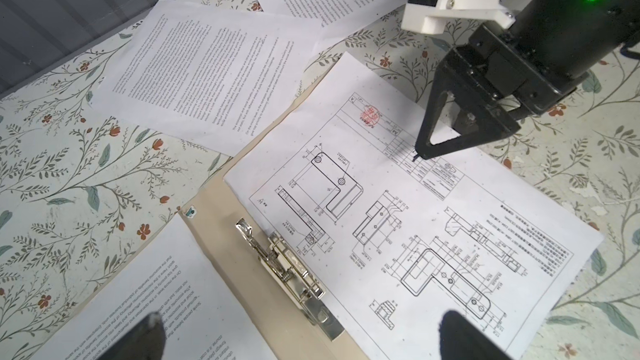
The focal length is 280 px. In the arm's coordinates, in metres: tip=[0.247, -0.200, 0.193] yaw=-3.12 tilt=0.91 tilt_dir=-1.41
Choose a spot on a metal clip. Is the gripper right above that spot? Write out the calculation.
Metal clip: at (280, 258)
Going straight down, the gripper lands at: (334, 313)
Offset right in the picture ≈ -0.047 m
Offset up in the picture ≈ 0.045 m
Picture right, in the arm's axes = (cos(yaw), sin(yaw)) = (cos(-3.12), sin(-3.12)) = (-1.000, -0.022)
Picture up, in the arm's axes = (-sin(yaw), cos(yaw)) = (0.022, -1.000)
Move = offset right × picture right + offset up × picture up = -0.047 × (-1.000, -0.022) + 0.045 × (0.022, -1.000) = (0.048, -0.044) m
New position = tip + move = (0.247, -0.200) + (0.048, -0.044) = (0.295, -0.244) m
Length of the move = √(0.048² + (-0.044)²) = 0.065 m
Lined up (within 0.02 m)? 0.065 ≥ 0.02, so no
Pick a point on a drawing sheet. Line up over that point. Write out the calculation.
Drawing sheet: at (421, 237)
Going straight down, the gripper lands at: (334, 313)
Offset right in the picture ≈ 0.086 m
Offset up in the picture ≈ 0.060 m
Picture right, in the arm's axes = (cos(yaw), sin(yaw)) = (cos(-3.12), sin(-3.12)) = (-1.000, -0.022)
Picture up, in the arm's axes = (-sin(yaw), cos(yaw)) = (0.022, -1.000)
Move = offset right × picture right + offset up × picture up = 0.086 × (-1.000, -0.022) + 0.060 × (0.022, -1.000) = (-0.085, -0.062) m
New position = tip + move = (0.247, -0.200) + (-0.085, -0.062) = (0.162, -0.262) m
Length of the move = √((-0.085)² + (-0.062)²) = 0.105 m
Lined up to begin with (within 0.02 m)? 0.105 ≥ 0.02, so no
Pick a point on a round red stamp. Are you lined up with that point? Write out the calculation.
Round red stamp: at (371, 115)
Going straight down, the gripper lands at: (334, 313)
Offset right in the picture ≈ 0.055 m
Offset up in the picture ≈ 0.191 m
Picture right, in the arm's axes = (cos(yaw), sin(yaw)) = (cos(-3.12), sin(-3.12)) = (-1.000, -0.022)
Picture up, in the arm's axes = (-sin(yaw), cos(yaw)) = (0.022, -1.000)
Move = offset right × picture right + offset up × picture up = 0.055 × (-1.000, -0.022) + 0.191 × (0.022, -1.000) = (-0.051, -0.192) m
New position = tip + move = (0.247, -0.200) + (-0.051, -0.192) = (0.196, -0.392) m
Length of the move = √((-0.051)² + (-0.192)²) = 0.199 m
Lined up (within 0.02 m)? 0.199 ≥ 0.02, so no
